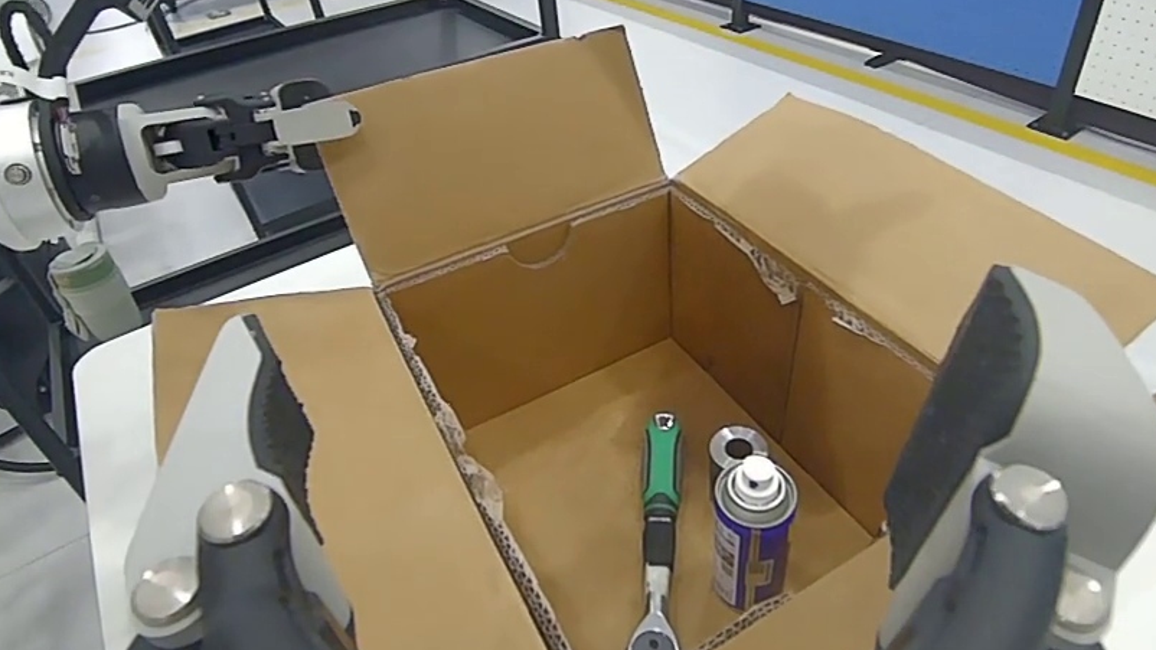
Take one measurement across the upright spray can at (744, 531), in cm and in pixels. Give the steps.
Real size: about 3.9 cm
Edge pixels: (716, 532), (791, 531)
Apparent size = sqrt((791 - 716)^2 + (532 - 531)^2) = 75 px
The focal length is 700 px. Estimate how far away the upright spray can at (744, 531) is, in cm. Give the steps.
Depth = focal length * real size / apparent size = 700 * 3.9 / 75 = 36.4 cm
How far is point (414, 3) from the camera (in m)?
1.13
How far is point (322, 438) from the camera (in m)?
0.33
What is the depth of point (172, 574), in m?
0.08
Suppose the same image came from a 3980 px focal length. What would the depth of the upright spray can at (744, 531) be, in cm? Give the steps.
Depth = focal length * real size / apparent size = 3980 * 3.9 / 75 = 207.0 cm
